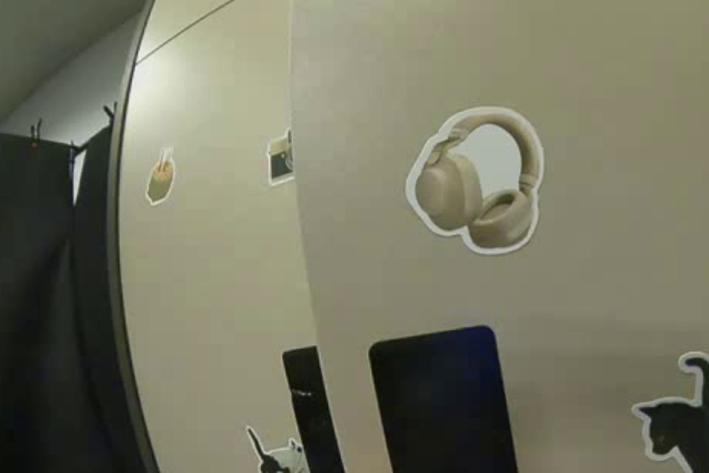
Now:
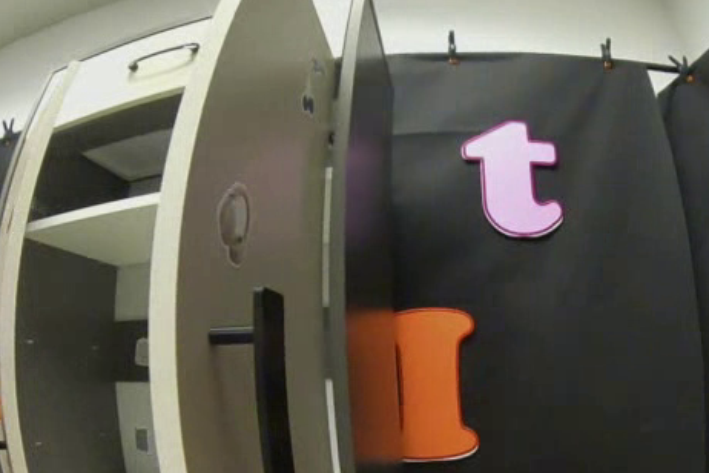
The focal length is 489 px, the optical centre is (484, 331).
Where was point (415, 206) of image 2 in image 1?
hidden
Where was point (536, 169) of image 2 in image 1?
out of view
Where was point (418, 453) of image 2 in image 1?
out of view
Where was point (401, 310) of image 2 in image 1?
hidden
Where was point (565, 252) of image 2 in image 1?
out of view
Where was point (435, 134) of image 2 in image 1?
hidden
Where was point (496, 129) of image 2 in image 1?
out of view
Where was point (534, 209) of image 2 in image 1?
out of view
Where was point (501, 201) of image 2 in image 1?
out of view
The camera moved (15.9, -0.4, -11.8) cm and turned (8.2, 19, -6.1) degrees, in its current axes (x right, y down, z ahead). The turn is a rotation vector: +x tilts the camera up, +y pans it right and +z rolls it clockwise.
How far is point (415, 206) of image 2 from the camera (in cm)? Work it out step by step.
Match in image 1: hidden, so can't triangulate
Depth by eye ~ 92.8 cm
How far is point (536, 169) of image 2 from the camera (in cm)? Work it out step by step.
Match in image 1: out of view, so can't triangulate
Depth by eye ~ 97.0 cm
